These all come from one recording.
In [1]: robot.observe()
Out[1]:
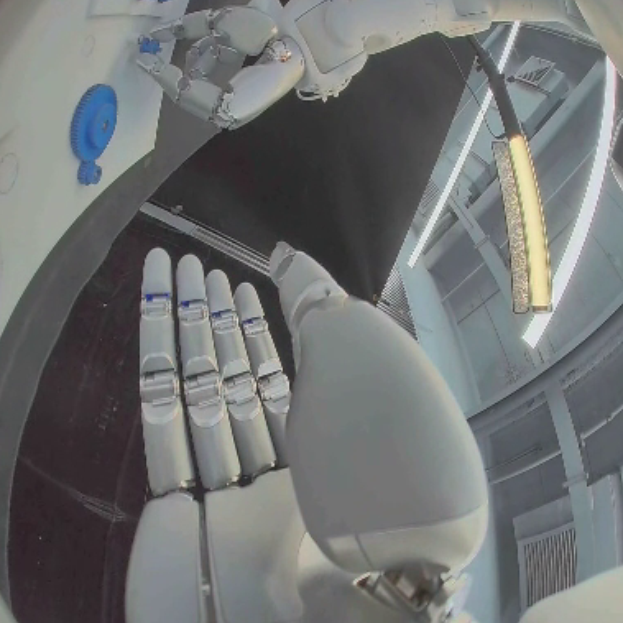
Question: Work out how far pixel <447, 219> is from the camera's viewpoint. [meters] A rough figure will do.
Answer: Approximately 2.7 meters.

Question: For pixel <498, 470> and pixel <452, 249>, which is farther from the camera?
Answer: Pixel <452, 249>.

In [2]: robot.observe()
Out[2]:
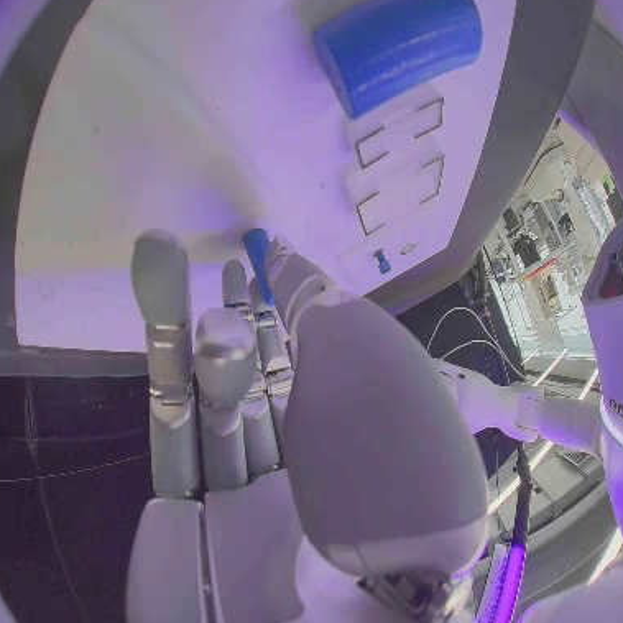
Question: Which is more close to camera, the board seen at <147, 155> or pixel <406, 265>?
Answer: The board seen at <147, 155>.

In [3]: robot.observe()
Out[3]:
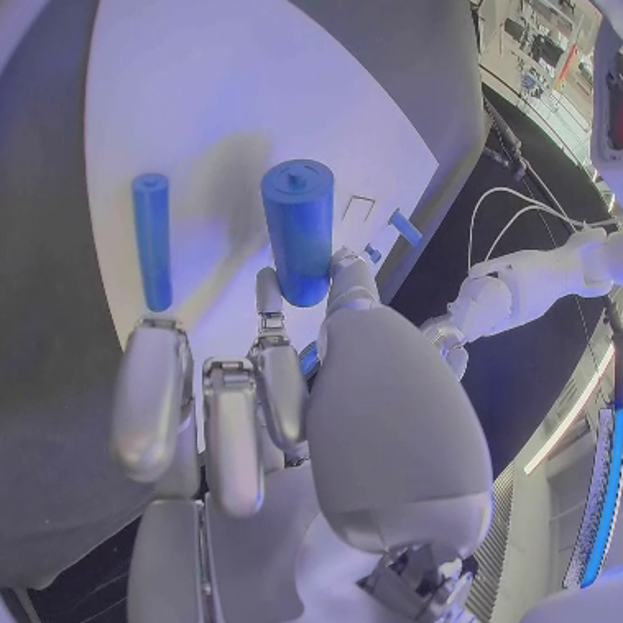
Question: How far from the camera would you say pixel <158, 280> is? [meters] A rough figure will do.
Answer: Approximately 0.1 meters.

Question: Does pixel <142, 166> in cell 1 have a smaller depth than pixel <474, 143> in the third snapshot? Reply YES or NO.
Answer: YES.

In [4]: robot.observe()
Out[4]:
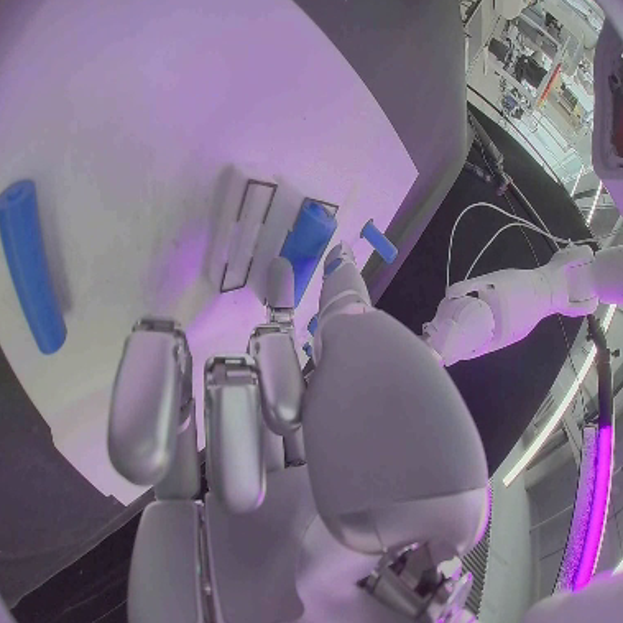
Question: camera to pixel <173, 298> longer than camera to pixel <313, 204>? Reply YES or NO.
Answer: NO.

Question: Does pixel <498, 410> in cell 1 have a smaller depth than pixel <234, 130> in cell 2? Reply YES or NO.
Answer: NO.

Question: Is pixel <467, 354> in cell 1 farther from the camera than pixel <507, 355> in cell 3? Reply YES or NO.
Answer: YES.

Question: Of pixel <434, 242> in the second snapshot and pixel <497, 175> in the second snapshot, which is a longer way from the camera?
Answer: Pixel <434, 242> in the second snapshot.

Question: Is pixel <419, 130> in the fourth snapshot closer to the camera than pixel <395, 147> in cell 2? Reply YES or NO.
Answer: NO.

